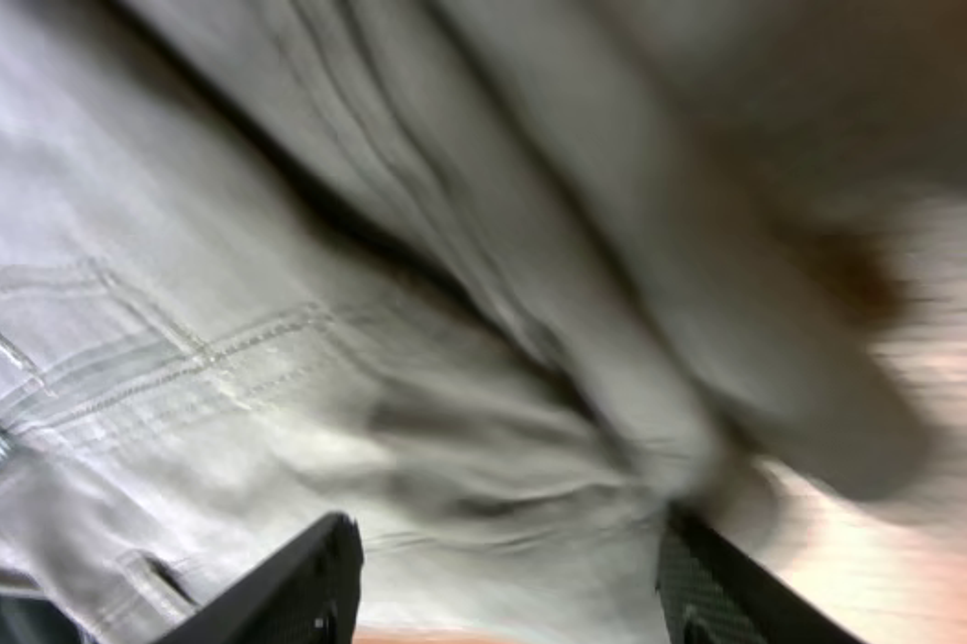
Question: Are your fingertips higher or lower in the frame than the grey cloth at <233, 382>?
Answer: lower

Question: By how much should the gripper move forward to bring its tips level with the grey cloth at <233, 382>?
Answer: 5.6cm

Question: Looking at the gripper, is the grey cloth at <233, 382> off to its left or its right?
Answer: left

